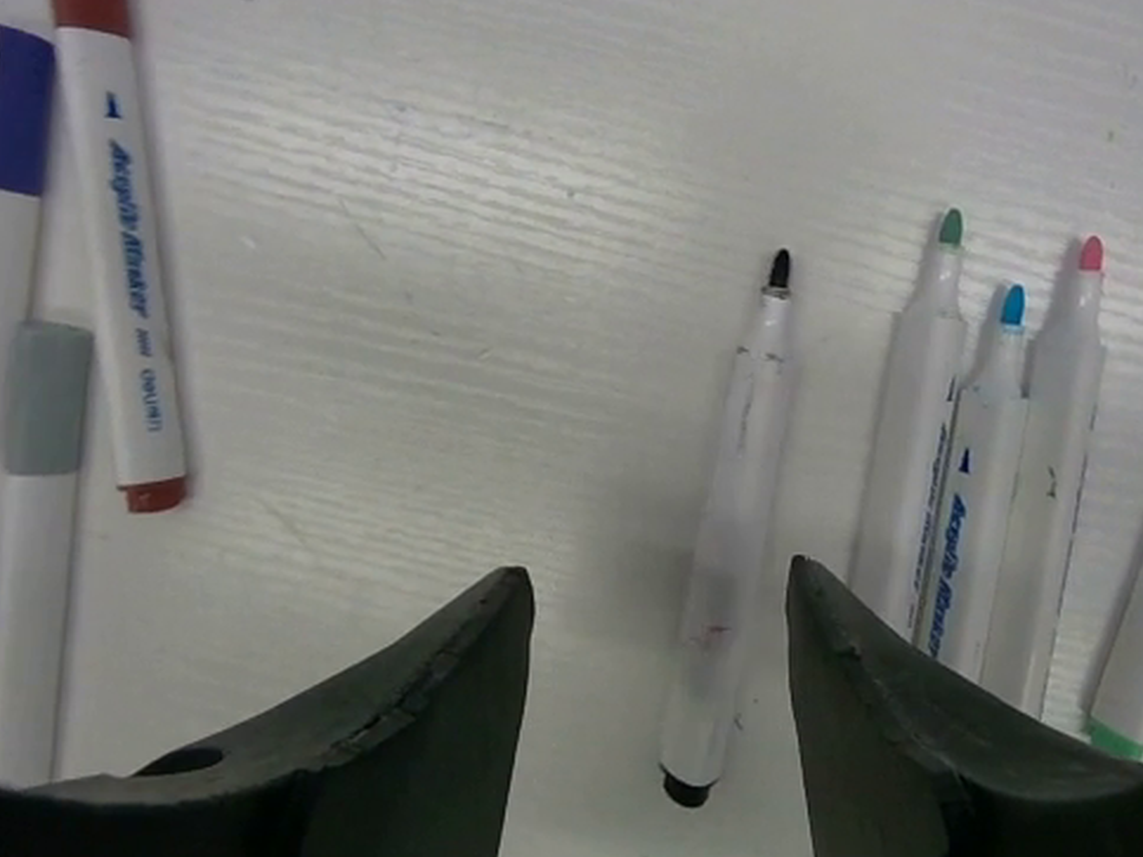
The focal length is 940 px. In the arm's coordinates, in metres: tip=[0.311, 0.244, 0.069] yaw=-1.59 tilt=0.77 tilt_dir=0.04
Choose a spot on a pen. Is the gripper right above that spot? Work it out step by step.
Pen: at (740, 499)
Spot straight below the gripper: (676, 540)
Error right in the image ~ 0.013 m
Error up in the image ~ 0.009 m
Image right, in the arm's axes = (cos(yaw), sin(yaw)) = (cos(-1.59), sin(-1.59)) = (-0.019, -1.000)
Image up, in the arm's axes = (-sin(yaw), cos(yaw)) = (1.000, -0.019)
Move = error right * image right + error up * image up = 0.013 * (-0.019, -1.000) + 0.009 * (1.000, -0.019) = (0.009, -0.013) m
Goal = tip + move = (0.311, 0.244) + (0.009, -0.013) = (0.320, 0.231) m
Distance to move = sqrt(0.009**2 + (-0.013)**2) = 0.016 m
Lined up (within 0.02 m)? 0.016 < 0.02, so yes
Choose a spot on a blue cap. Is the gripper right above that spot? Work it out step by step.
Blue cap: at (15, 62)
Spot straight below the gripper: (676, 540)
Error right in the image ~ -0.123 m
Error up in the image ~ 0.094 m
Image right, in the arm's axes = (cos(yaw), sin(yaw)) = (cos(-1.59), sin(-1.59)) = (-0.019, -1.000)
Image up, in the arm's axes = (-sin(yaw), cos(yaw)) = (1.000, -0.019)
Move = error right * image right + error up * image up = -0.123 * (-0.019, -1.000) + 0.094 * (1.000, -0.019) = (0.096, 0.121) m
Goal = tip + move = (0.311, 0.244) + (0.096, 0.121) = (0.407, 0.365) m
Distance to move = sqrt(0.096**2 + 0.121**2) = 0.154 m
Lined up (within 0.02 m)? 0.154 >= 0.02, so no
